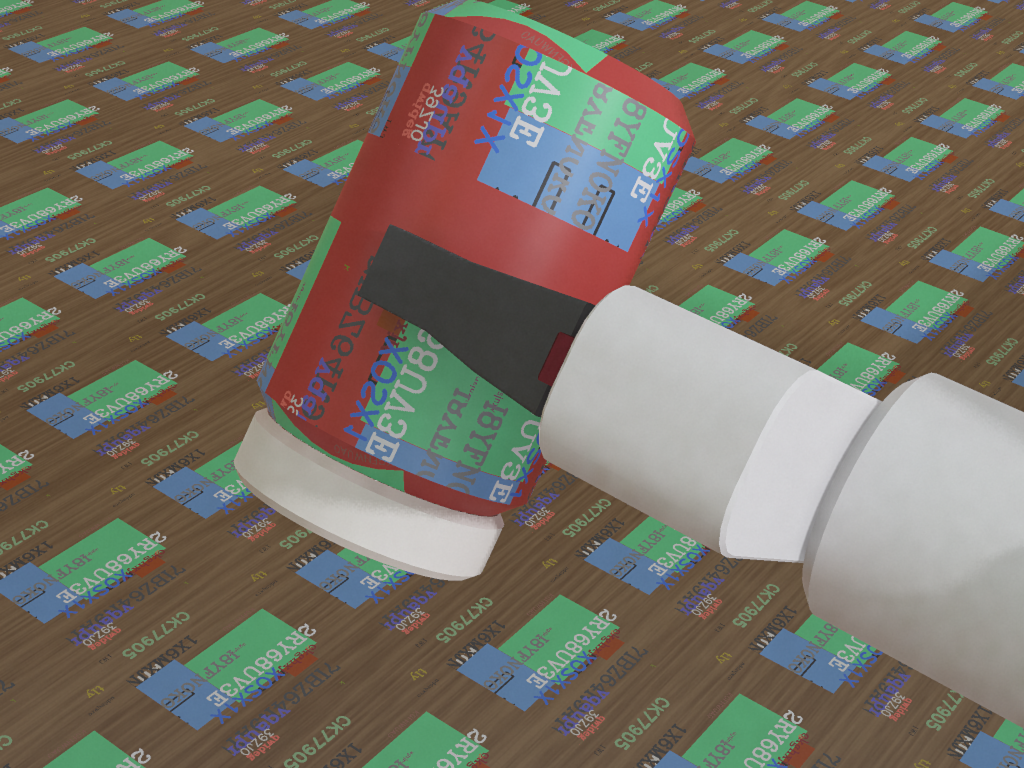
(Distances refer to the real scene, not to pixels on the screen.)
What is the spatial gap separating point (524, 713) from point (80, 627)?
379 mm

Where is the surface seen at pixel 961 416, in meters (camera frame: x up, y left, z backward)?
(-0.006, -0.078, -0.272)

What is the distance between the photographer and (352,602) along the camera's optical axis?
1.357m

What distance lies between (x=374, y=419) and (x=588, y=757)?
38.07 inches

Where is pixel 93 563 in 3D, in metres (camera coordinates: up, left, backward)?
(-0.158, 0.368, -1.378)

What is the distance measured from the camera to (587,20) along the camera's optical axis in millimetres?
2499

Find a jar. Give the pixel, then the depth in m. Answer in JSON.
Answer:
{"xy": [487, 187], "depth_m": 0.303}

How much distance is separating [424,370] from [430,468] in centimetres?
2.0

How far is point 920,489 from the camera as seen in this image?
265mm

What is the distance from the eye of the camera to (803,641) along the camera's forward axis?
1350mm

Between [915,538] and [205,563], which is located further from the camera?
[205,563]

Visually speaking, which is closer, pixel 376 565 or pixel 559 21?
pixel 376 565

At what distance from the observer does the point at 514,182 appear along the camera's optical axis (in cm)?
30.3

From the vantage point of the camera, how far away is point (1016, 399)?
1678 mm

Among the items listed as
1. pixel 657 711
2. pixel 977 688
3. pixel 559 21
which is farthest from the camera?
pixel 559 21

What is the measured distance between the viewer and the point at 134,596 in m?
1.347

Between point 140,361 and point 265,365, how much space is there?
1.352m

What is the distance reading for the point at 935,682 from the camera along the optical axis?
1319 millimetres
